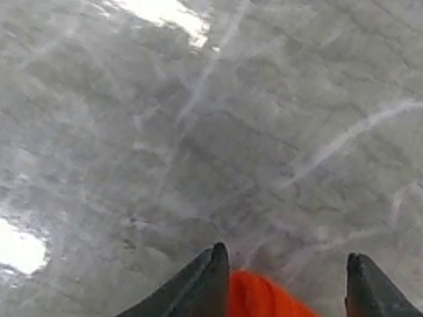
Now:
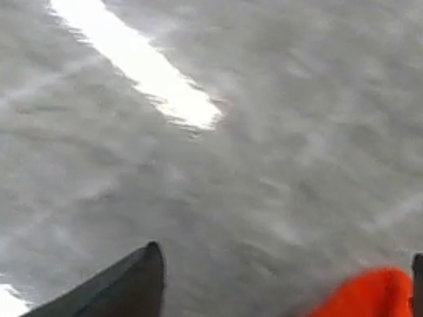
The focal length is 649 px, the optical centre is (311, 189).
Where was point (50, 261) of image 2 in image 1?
out of view
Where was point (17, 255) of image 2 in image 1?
out of view
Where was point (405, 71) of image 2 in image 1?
out of view
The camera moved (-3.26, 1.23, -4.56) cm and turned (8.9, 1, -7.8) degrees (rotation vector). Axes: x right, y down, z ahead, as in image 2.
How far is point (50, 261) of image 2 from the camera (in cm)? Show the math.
Same point in image 1: out of view, so can't triangulate
Estimated depth ≈ 19.8 cm
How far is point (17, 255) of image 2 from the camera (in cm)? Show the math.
Same point in image 1: out of view, so can't triangulate
Estimated depth ≈ 19.6 cm
